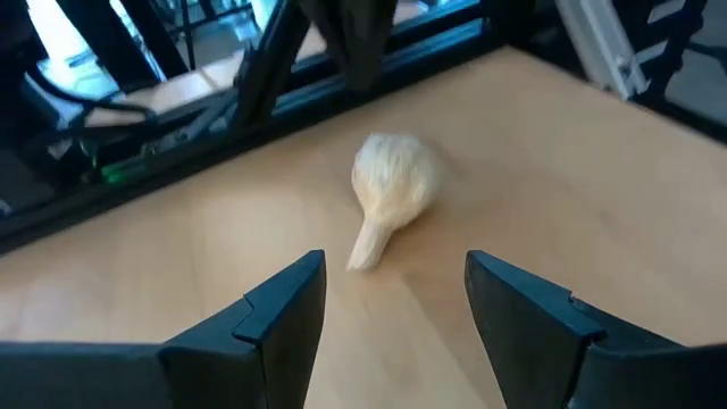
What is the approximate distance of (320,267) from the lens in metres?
0.093

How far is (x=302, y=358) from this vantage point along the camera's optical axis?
8.0 centimetres

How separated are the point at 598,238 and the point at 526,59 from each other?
0.603 ft

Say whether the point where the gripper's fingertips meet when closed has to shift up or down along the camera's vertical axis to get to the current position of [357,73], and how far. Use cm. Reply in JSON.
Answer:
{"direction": "up", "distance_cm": 8.6}

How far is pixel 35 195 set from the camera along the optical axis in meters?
0.228

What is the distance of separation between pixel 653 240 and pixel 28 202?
349mm

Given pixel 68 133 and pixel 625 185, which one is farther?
pixel 68 133

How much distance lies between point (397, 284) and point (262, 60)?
0.160 meters

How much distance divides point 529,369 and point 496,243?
109 millimetres

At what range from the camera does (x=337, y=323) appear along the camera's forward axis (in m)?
0.166

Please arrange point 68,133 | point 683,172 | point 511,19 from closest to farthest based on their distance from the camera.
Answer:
point 683,172
point 68,133
point 511,19

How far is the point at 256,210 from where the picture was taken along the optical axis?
0.752 feet

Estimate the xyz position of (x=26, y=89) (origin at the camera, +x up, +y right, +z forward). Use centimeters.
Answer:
(7.1, -20.3, 21.8)

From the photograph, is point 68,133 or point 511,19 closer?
point 68,133

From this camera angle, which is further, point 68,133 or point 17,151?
point 68,133

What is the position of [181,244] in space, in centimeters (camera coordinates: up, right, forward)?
(-2.2, -11.1, 22.1)

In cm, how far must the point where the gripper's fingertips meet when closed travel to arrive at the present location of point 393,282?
6.8

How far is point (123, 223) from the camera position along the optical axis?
245mm

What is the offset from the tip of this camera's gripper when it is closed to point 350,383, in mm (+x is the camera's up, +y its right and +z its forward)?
(-51, -16, 38)

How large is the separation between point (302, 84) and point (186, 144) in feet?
0.330

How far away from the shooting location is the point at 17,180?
21.7 centimetres

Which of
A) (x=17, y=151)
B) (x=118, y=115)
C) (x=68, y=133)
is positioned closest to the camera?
(x=17, y=151)

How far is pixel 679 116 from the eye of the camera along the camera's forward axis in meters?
0.219

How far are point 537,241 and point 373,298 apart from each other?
84mm

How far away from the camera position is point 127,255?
0.733 feet

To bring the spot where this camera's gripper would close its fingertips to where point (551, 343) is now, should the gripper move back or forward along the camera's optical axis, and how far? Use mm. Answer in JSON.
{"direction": "back", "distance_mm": 40}

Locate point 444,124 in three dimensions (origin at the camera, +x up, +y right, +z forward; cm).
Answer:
(5.8, 5.4, 25.5)
